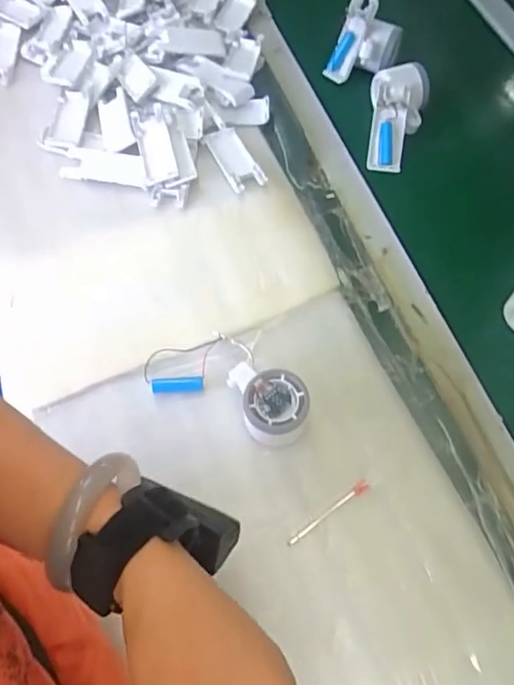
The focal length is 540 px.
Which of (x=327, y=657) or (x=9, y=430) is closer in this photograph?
(x=9, y=430)

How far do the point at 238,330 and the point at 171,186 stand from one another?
0.199m

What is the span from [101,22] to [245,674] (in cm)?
80.8

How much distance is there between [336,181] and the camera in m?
0.660

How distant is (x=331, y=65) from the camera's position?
75.9cm

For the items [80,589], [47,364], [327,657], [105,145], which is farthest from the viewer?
[105,145]

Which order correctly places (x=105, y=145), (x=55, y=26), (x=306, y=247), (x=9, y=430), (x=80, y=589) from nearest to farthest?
(x=80, y=589)
(x=9, y=430)
(x=306, y=247)
(x=105, y=145)
(x=55, y=26)

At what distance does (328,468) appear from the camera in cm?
49.7

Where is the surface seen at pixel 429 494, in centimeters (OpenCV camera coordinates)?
(15.4, 13.5, 48.3)

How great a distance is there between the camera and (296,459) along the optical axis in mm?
502

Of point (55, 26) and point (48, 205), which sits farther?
point (55, 26)

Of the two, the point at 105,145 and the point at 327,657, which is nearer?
the point at 327,657

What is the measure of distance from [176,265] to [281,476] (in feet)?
0.833

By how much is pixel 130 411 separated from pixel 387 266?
31.7 cm

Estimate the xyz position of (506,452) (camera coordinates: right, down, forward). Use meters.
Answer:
(0.237, 0.104, 0.517)

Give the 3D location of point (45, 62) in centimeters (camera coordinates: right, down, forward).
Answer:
(-27.9, -36.9, 71.6)

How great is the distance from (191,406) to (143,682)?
0.996ft

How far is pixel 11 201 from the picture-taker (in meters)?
0.632

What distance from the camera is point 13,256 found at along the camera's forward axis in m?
0.596

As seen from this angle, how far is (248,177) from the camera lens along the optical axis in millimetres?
639

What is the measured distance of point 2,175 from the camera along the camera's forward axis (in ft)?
2.137

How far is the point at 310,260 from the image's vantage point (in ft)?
1.925

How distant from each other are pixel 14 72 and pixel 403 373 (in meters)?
0.643
